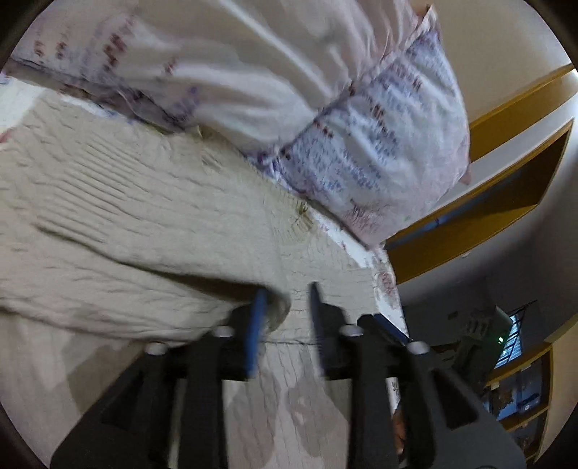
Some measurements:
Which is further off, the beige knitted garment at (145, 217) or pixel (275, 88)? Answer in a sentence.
Between the beige knitted garment at (145, 217) and pixel (275, 88), the object deeper in the scene is pixel (275, 88).
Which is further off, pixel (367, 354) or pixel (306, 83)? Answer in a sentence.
Between pixel (367, 354) and pixel (306, 83), the object deeper in the scene is pixel (306, 83).
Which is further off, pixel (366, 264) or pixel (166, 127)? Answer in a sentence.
Between pixel (366, 264) and pixel (166, 127), the object deeper in the scene is pixel (366, 264).
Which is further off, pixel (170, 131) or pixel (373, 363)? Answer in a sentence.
Between pixel (170, 131) and pixel (373, 363), the object deeper in the scene is pixel (170, 131).
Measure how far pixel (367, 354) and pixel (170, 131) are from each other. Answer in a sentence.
The real-world distance between pixel (367, 354) and pixel (170, 131) is approximately 231 mm.
